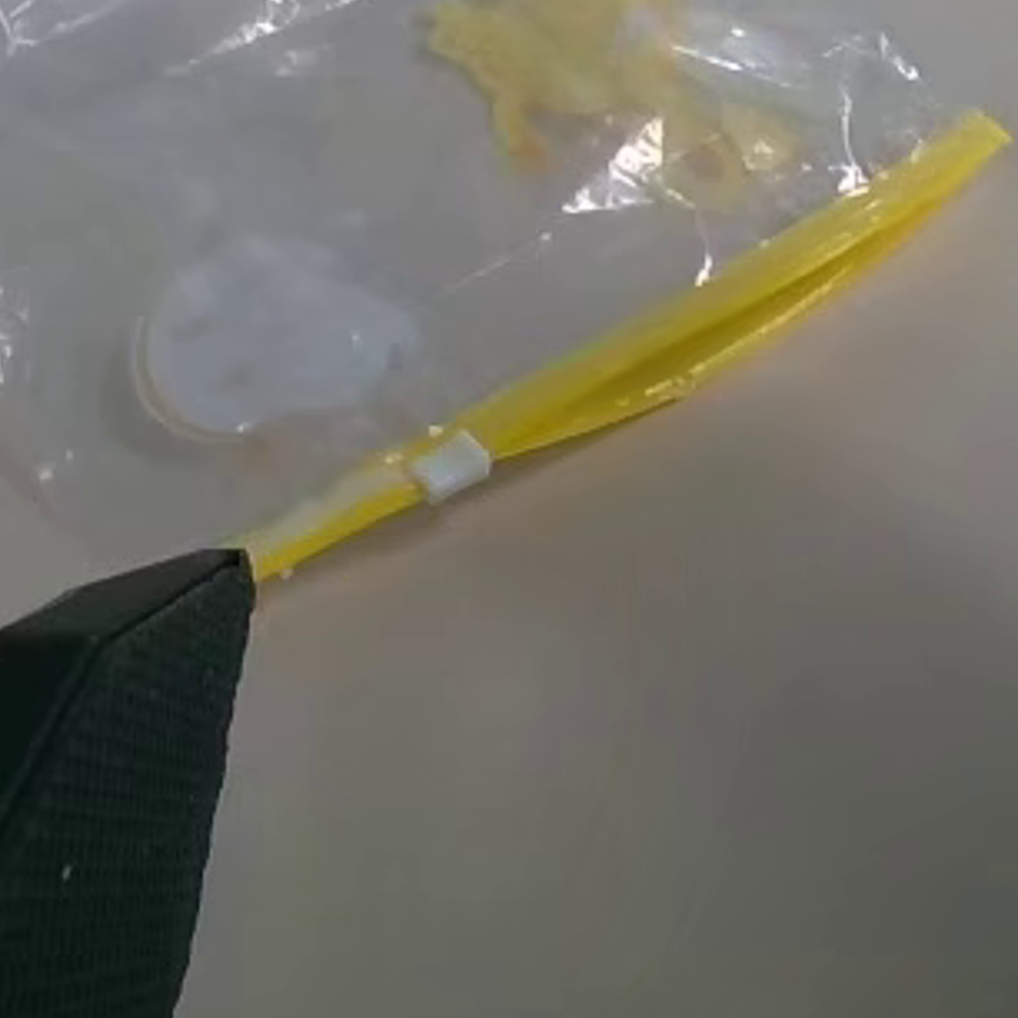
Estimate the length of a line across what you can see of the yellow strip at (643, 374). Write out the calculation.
True size ≈ 1.5 cm
Edges: (619, 331), (660, 403)
Size in pixels = √((660 − 619)² + (403 − 331)²) = 83 px
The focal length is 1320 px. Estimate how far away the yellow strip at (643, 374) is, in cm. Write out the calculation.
Distance from the camera = focal length × true size / size in pixels = 1320 × 1.5 / 83 = 23.9 cm
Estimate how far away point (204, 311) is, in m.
0.222
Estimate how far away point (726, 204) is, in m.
0.261
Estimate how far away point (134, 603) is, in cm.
8.3
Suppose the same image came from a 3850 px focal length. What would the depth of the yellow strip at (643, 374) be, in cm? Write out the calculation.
Distance from the camera = focal length × true size / size in pixels = 3850 × 1.5 / 83 = 69.6 cm
